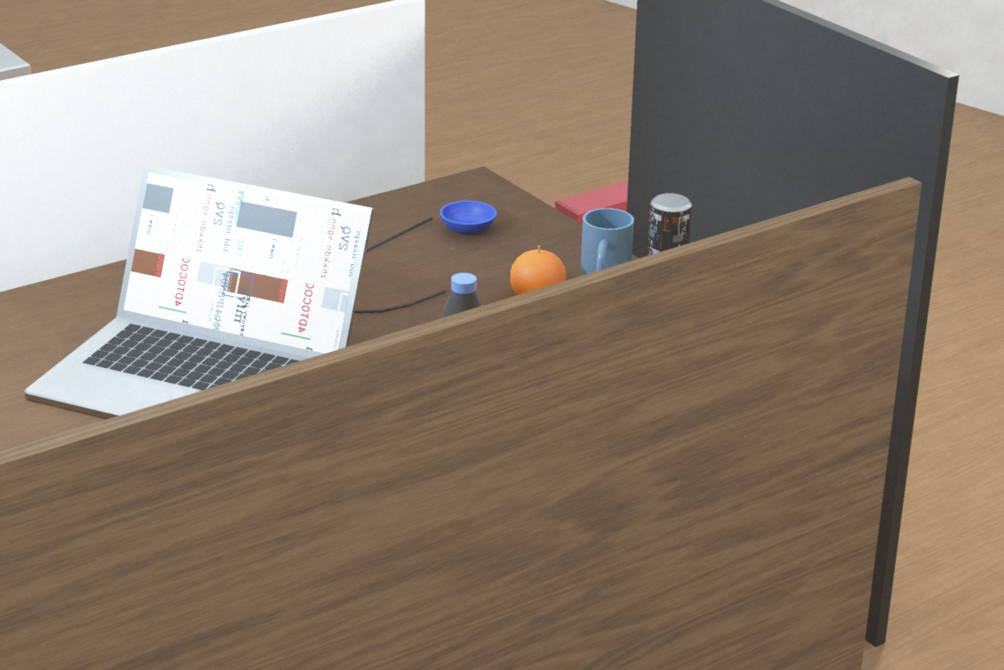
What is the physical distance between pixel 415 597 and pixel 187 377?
499mm

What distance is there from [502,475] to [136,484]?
427 millimetres

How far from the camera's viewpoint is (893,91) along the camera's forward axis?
8.895 feet

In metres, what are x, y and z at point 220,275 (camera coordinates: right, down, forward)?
(-0.352, -0.074, 2.539)

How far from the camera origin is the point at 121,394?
94.88 inches

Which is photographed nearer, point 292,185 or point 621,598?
point 621,598

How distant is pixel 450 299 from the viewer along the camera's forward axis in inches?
95.62

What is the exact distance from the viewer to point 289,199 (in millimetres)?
2509

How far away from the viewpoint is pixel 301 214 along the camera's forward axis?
2.504 m

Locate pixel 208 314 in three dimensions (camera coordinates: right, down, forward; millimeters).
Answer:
(-368, -26, 2543)

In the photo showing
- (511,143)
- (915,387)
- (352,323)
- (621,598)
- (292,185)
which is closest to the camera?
(621,598)

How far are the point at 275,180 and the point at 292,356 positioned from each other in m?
0.636

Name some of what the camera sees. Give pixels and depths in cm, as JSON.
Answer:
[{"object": "bowl", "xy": [467, 216], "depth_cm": 288.1}, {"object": "laptop", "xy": [216, 293], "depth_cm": 254.0}]

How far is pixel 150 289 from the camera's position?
2571 millimetres

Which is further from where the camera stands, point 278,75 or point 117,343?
point 278,75

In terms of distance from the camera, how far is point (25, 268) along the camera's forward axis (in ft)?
9.461

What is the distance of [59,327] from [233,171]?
0.525 metres

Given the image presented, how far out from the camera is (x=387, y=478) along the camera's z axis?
2.015 meters
